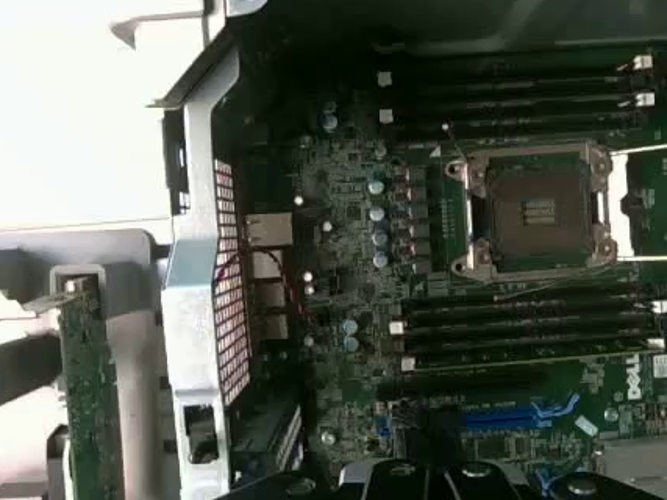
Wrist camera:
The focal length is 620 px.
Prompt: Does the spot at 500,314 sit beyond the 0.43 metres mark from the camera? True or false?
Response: False

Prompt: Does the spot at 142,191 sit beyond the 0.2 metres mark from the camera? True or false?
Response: True

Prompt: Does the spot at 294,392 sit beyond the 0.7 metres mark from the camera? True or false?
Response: False

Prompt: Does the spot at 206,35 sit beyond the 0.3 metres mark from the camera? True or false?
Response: False

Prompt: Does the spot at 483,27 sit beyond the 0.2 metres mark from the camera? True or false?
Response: True

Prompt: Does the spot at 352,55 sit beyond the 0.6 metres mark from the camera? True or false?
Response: False

